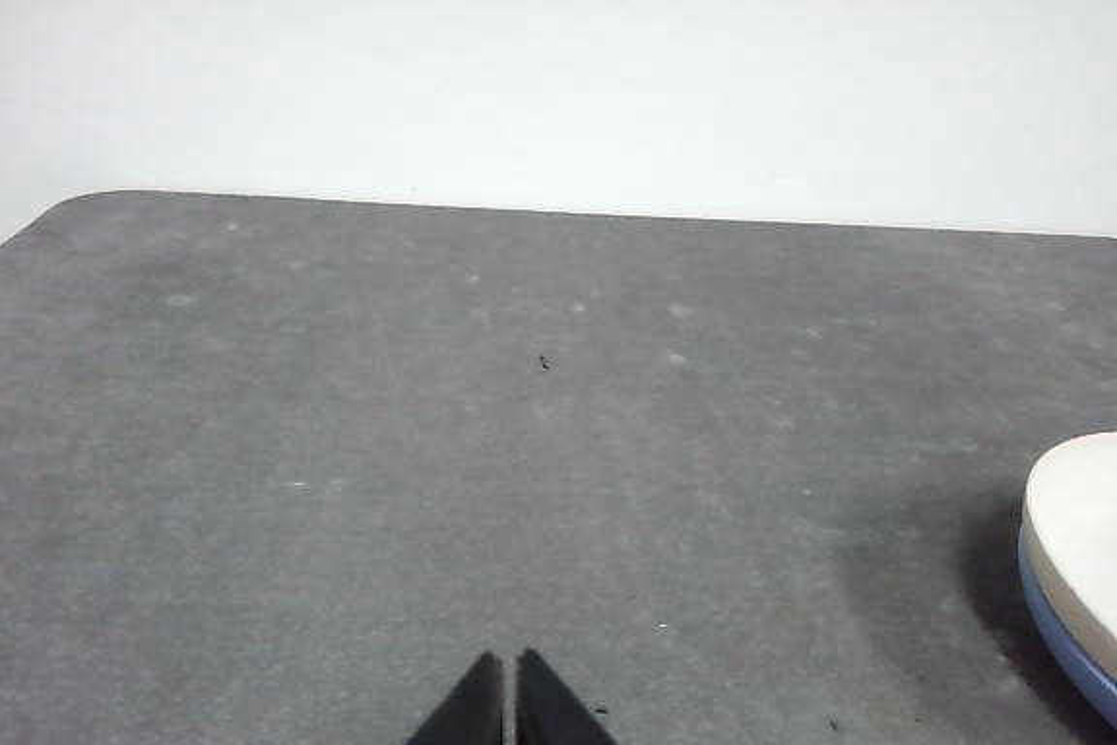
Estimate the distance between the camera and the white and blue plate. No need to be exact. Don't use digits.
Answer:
Thirty-four centimetres
